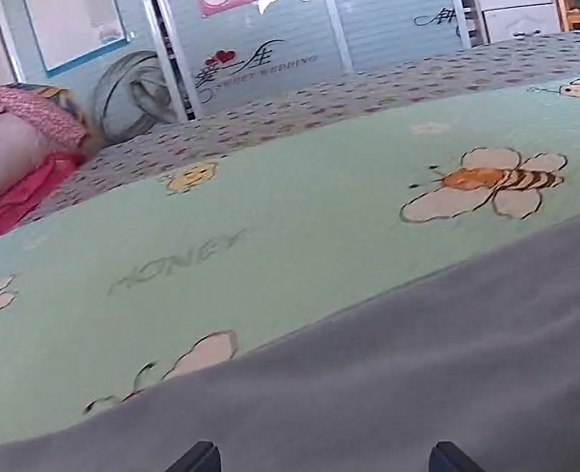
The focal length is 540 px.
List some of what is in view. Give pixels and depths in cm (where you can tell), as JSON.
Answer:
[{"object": "pink cloth", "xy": [36, 116], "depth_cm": 114.9}, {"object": "bed", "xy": [333, 148], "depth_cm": 64.0}, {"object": "pale blue-grey garment", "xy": [405, 353]}, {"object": "mint-green cover", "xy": [262, 222], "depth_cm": 46.6}]

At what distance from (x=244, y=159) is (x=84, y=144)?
0.77 metres

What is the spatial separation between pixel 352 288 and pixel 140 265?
228 millimetres

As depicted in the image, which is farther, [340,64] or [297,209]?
[340,64]

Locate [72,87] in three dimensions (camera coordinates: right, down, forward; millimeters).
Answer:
(-951, -675, 2151)

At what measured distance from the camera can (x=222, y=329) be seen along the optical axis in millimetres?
314

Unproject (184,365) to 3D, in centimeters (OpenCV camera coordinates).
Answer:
(-6.0, 7.1, 28.8)

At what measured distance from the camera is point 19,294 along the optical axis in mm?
507

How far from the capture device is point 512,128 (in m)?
0.54

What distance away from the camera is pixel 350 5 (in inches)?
81.55

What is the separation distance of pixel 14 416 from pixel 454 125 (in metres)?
0.54

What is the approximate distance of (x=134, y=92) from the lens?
2179mm

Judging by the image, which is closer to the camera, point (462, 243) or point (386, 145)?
point (462, 243)

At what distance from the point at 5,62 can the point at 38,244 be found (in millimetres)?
1840

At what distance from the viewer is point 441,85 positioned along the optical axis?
2.976 feet

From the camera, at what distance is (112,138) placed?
225.0 centimetres

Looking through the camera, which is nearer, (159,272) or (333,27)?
(159,272)

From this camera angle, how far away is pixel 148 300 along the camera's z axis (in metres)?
0.39
